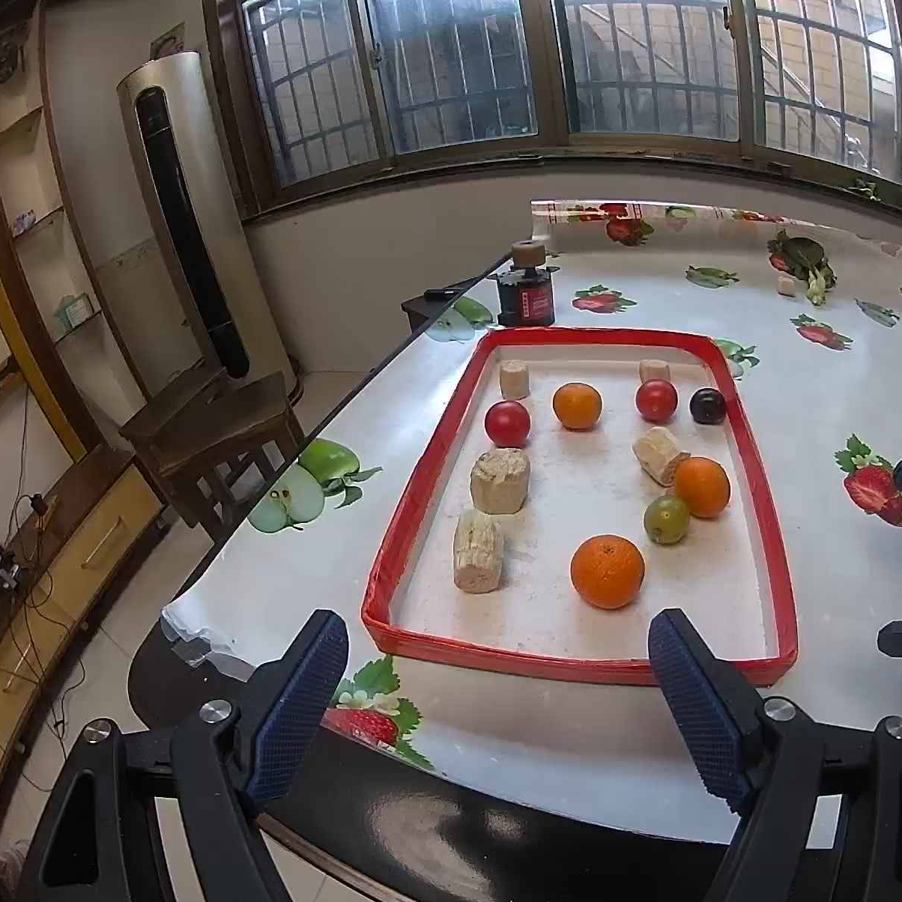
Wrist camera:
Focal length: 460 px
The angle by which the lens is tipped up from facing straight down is 52 deg.
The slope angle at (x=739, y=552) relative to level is 2 deg.
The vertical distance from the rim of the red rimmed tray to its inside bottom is 2.7 centimetres.
